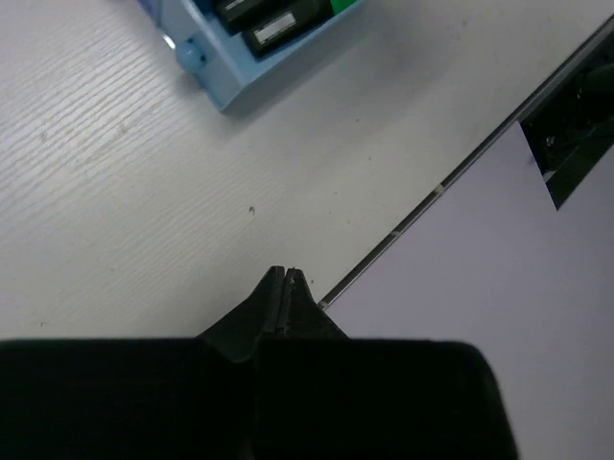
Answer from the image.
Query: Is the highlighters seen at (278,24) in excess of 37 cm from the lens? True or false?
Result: False.
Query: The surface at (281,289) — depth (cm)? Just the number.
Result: 11.6
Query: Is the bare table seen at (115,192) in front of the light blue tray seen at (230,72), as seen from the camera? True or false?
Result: False.
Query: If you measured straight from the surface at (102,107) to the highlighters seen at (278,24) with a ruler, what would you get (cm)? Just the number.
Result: 14.0
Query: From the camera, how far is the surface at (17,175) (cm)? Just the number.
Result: 23.9
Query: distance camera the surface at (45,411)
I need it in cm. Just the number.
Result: 3.0
